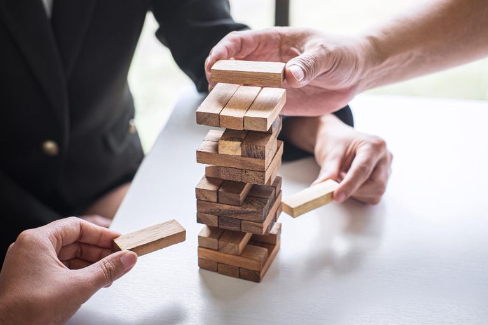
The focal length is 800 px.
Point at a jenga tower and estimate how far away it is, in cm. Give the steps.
Pixel: (241, 169)
Edges: (235, 275), (246, 62)
Span in the image = √((246 - 235)² + (275 - 62)²) = 213 px
Real span ≈ 21.4 cm
Depth = focal length × real span / span in the image = 800 × 21.4 / 213 = 80.4 cm
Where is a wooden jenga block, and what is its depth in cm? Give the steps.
Pixel: (229, 160)
Edges: (196, 152), (267, 166)
Span in the image = √((267 - 196)² + (166 - 152)²) = 72 px
Real span ≈ 7.0 cm
Depth = focal length × real span / span in the image = 800 × 7.0 / 72 = 77.8 cm
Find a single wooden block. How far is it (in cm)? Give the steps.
Pixel: (248, 72)
Edges: (211, 70), (283, 73)
Span in the image = √((283 - 211)² + (73 - 70)²) = 72 px
Real span ≈ 7.1 cm
Depth = focal length × real span / span in the image = 800 × 7.1 / 72 = 78.9 cm
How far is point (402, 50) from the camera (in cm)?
102.1
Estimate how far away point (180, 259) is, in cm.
86.1
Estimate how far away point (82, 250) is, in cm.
81.9
